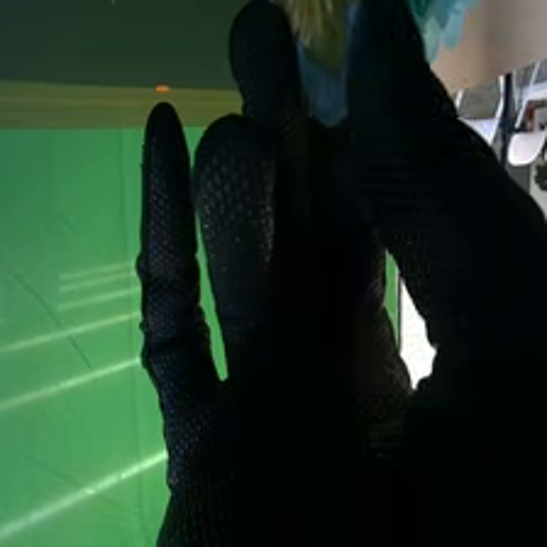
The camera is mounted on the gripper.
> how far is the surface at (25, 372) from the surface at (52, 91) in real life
A string stretched from the surface at (52, 91) to the surface at (25, 372) would measure 0.595 m.
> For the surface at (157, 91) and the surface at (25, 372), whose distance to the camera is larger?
Between the surface at (157, 91) and the surface at (25, 372), the one lying at greater depth is the surface at (25, 372).
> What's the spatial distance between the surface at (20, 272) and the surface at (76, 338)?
As the crow flies, the surface at (20, 272) to the surface at (76, 338) is 0.134 m.
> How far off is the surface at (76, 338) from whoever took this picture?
In camera coordinates, the surface at (76, 338) has a depth of 0.656 m.
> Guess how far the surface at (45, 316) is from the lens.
The image puts the surface at (45, 316) at a depth of 0.628 m.
